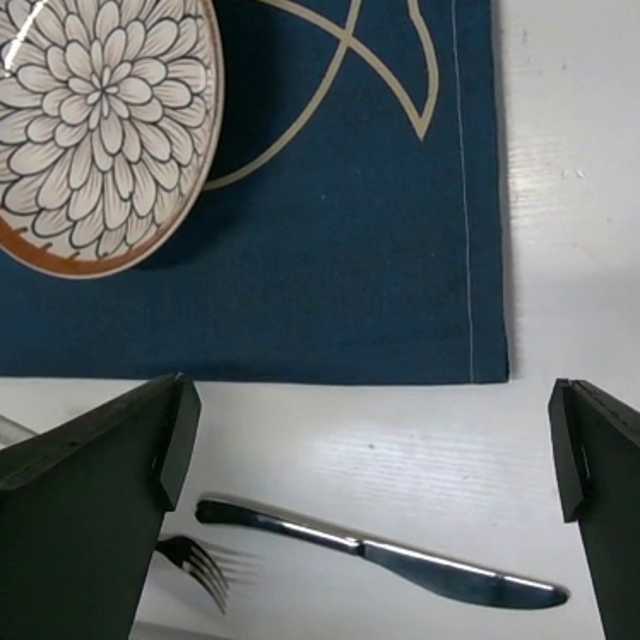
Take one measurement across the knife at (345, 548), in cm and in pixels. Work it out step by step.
Real span ≈ 21.7 cm
Edges: (197, 508), (556, 606)
Apparent span = √((556 - 197)² + (606 - 508)²) = 372 px
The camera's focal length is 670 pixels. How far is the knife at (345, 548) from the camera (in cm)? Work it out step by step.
Depth = focal length · real span / apparent span = 670 · 21.7 / 372 = 39.1 cm
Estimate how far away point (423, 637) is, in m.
0.371
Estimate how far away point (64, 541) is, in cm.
9.7
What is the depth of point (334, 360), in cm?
35.7
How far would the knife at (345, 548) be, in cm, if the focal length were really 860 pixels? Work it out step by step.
Depth = focal length · real span / apparent span = 860 · 21.7 / 372 = 50.2 cm
